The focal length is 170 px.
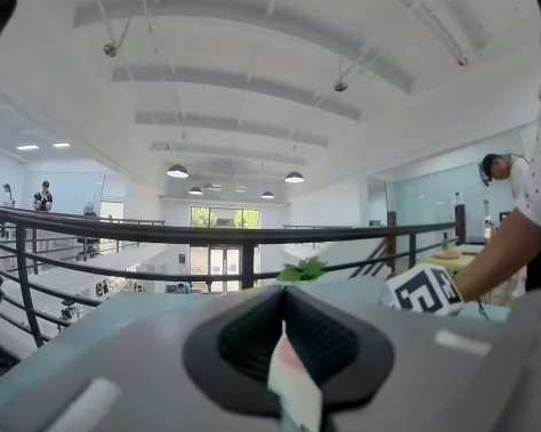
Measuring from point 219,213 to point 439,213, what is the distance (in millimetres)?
7279

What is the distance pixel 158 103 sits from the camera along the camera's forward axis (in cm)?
333.2

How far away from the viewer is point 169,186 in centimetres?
641.5

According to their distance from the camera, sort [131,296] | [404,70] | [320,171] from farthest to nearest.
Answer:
[320,171]
[404,70]
[131,296]

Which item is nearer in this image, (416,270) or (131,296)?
(416,270)

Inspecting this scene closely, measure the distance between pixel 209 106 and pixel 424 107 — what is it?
4921 millimetres

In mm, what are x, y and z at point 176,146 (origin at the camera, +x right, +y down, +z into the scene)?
(-3219, -2303, 5180)

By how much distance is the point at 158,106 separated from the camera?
3.462 metres

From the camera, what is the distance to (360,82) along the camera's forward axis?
8.470 ft

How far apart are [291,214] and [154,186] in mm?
5683

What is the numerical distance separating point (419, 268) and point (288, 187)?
7.467m

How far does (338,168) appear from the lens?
495.7cm

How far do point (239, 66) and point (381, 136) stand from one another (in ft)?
11.796

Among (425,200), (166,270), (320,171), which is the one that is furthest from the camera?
(166,270)

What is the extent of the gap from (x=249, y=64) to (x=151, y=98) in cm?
252.8

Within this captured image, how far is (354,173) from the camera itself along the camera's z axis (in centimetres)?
436.2

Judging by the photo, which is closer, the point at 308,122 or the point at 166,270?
the point at 308,122

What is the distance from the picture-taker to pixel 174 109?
367.8 cm

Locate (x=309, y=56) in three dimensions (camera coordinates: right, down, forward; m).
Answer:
(0.645, -2.739, 2.200)

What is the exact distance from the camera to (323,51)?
198.4 cm

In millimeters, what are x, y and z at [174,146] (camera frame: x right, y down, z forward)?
(-3297, -2302, 5162)

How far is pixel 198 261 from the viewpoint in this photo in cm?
742.8

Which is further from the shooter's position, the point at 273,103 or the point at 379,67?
the point at 273,103
